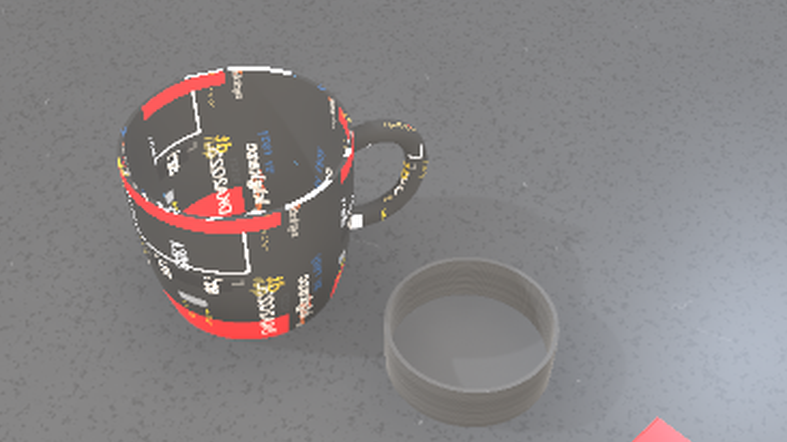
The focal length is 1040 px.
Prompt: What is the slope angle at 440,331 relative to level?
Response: 0°.

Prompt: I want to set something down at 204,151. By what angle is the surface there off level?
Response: 85°.

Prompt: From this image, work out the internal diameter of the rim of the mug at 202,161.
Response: 9 cm.

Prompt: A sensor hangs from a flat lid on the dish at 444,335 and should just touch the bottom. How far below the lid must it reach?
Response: 2 cm.

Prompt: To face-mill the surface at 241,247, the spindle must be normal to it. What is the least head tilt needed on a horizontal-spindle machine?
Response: 1°.

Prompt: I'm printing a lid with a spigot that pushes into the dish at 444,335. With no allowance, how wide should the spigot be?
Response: 7 cm.

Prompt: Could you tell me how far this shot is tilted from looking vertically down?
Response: 45°.

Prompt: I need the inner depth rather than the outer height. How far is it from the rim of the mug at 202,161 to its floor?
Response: 8 cm.

